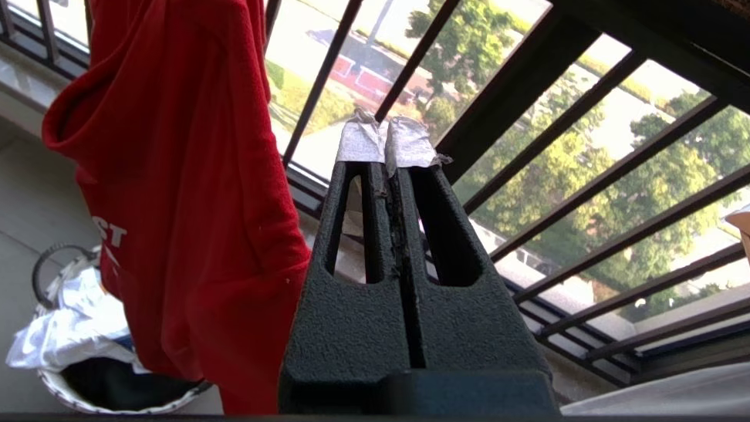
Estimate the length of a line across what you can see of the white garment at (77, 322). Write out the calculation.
Physical span: about 16.6 cm
Opposite edges: (77, 361), (78, 273)
Span in pixels = sqrt((78 - 77)^2 + (361 - 273)^2) = 88 px
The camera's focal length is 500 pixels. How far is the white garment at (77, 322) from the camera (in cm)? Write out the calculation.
Distance from the camera = focal length * physical span / span in pixels = 500 * 16.6 / 88 = 94.3 cm
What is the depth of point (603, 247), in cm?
94.6
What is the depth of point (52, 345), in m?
0.91
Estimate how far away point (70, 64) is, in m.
1.19
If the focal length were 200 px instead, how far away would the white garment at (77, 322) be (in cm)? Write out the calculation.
Distance from the camera = focal length * physical span / span in pixels = 200 * 16.6 / 88 = 37.7 cm
